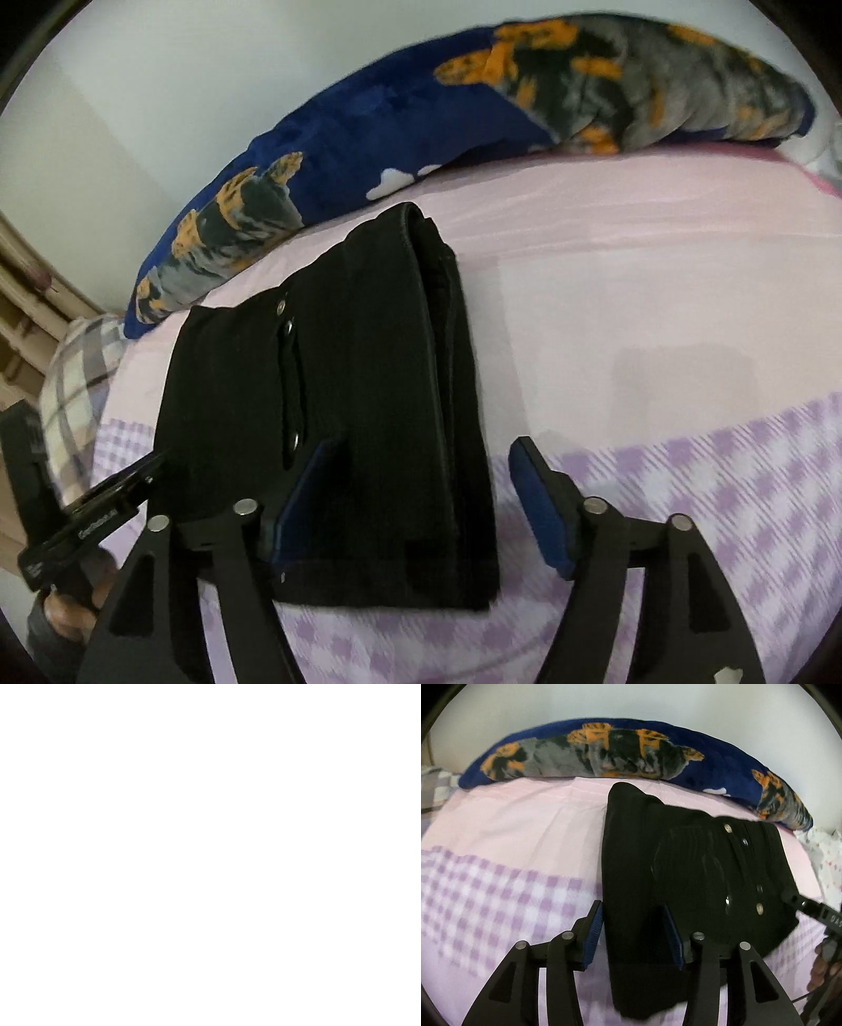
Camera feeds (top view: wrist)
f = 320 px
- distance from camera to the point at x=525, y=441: 4.2 in
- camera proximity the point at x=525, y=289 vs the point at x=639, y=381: the point at x=639, y=381
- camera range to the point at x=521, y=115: 7.4 in
